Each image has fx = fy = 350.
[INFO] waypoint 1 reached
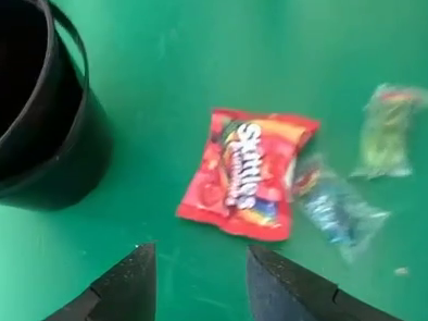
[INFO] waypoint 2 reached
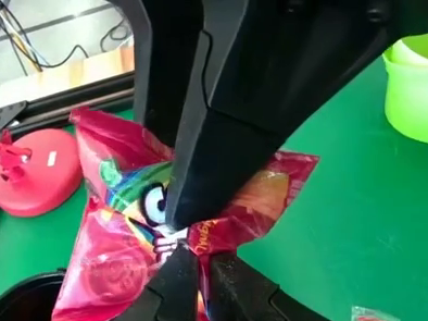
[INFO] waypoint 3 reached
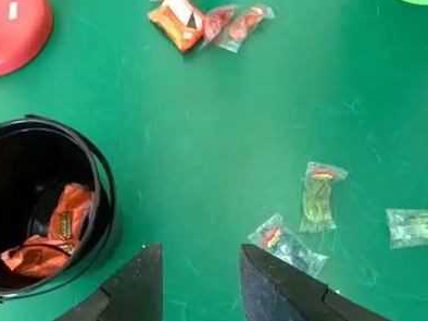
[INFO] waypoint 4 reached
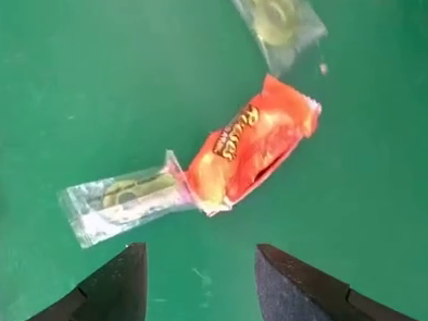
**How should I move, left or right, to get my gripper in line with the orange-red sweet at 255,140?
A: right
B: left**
A

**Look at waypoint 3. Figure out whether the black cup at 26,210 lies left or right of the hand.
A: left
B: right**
A

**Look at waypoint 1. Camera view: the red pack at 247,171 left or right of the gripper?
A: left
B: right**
B

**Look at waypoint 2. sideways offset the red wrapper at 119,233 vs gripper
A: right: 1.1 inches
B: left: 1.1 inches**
B

